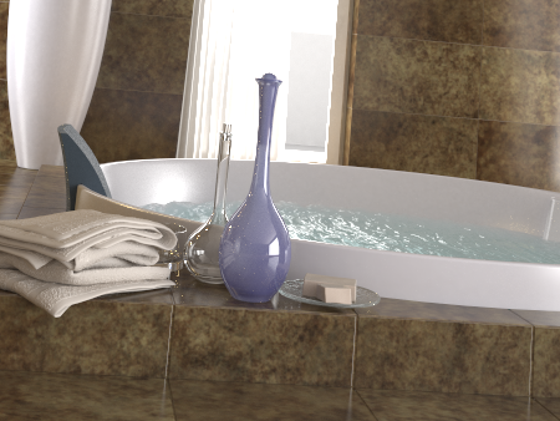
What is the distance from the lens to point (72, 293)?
198 cm

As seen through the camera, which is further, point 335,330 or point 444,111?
point 444,111

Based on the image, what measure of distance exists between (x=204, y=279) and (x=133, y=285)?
0.21 meters

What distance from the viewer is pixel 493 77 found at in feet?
17.8

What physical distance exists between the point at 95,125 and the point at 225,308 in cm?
322

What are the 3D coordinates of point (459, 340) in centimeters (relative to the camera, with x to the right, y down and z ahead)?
(33, 22, 215)

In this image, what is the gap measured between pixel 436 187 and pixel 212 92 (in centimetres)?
156

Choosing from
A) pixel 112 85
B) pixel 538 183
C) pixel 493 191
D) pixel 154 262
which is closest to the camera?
pixel 154 262

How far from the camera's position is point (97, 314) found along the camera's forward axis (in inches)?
79.9

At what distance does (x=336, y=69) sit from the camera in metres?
5.40

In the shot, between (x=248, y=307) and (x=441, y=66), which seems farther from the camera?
(x=441, y=66)

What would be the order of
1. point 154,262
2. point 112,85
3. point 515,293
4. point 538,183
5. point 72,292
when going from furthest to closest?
1. point 538,183
2. point 112,85
3. point 515,293
4. point 154,262
5. point 72,292

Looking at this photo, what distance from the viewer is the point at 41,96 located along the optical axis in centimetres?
469

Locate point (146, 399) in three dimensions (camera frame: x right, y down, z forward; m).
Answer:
(-0.22, 0.29, 1.94)

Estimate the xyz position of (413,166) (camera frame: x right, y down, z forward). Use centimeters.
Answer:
(65, -21, 542)

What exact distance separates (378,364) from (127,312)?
46 cm

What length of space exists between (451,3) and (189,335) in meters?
3.63

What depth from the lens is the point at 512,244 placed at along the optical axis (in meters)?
3.45

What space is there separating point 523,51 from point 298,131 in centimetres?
273

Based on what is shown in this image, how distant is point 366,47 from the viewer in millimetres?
5300

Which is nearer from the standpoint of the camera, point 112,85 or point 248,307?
point 248,307

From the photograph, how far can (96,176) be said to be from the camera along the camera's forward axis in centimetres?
283

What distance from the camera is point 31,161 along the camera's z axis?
15.7ft
